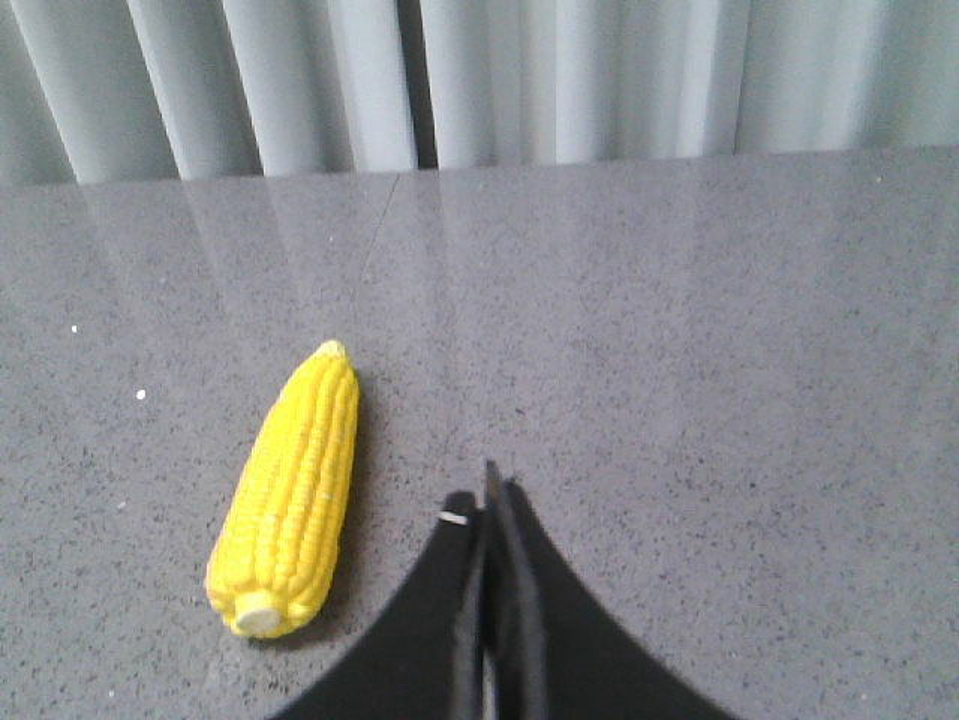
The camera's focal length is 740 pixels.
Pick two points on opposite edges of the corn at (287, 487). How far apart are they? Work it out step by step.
Real size ≈ 4.9 cm
Edges: (243, 471), (345, 510)
Size in pixels = √((345 − 243)² + (510 − 471)²) = 109 px
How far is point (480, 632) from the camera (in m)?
0.083
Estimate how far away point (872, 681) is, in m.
0.279
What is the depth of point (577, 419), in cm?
41.0
